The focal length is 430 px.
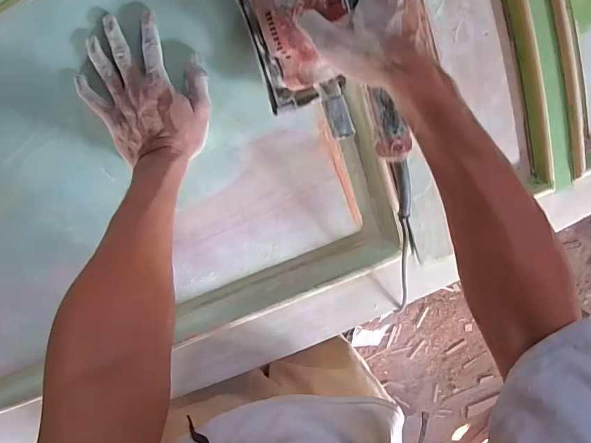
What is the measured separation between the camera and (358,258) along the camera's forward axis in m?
0.607

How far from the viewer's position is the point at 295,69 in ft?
1.446

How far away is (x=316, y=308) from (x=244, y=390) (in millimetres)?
198

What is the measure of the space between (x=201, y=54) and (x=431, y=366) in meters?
1.713

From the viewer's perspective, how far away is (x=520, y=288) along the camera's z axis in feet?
1.001

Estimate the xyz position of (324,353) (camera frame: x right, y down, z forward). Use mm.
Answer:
(50, 243, 771)

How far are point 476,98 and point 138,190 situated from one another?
0.462 m

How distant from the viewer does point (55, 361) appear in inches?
10.28

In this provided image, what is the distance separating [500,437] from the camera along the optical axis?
0.884ft

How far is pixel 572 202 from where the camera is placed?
65.2 cm

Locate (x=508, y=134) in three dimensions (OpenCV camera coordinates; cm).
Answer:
(31.8, -13.6, 58.8)

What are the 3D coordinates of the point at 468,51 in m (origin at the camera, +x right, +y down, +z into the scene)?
(0.233, -0.242, 0.534)

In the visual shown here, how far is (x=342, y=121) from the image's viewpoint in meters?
0.480

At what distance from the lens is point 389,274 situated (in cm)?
61.0

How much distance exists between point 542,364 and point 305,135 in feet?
1.244

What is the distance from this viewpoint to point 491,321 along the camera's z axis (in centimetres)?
32.8

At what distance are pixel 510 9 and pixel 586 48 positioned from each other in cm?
18.4
